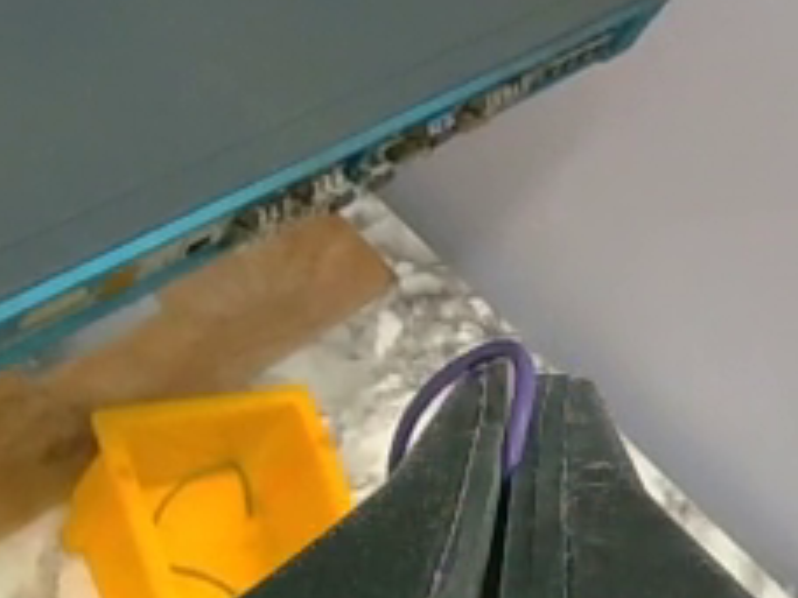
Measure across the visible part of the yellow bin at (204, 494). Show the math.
Actual span ≈ 13.9 cm
Edge pixels: (66, 527), (347, 494)
Span in the image = √((347 - 66)² + (527 - 494)²) = 283 px
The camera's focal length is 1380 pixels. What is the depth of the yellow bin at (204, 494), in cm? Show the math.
Depth = focal length · actual span / span in the image = 1380 · 13.9 / 283 = 67.8 cm
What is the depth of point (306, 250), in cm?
89.1
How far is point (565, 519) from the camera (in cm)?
9.8
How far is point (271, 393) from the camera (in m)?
0.719
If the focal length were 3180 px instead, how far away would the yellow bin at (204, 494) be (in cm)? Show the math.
Depth = focal length · actual span / span in the image = 3180 · 13.9 / 283 = 156.2 cm
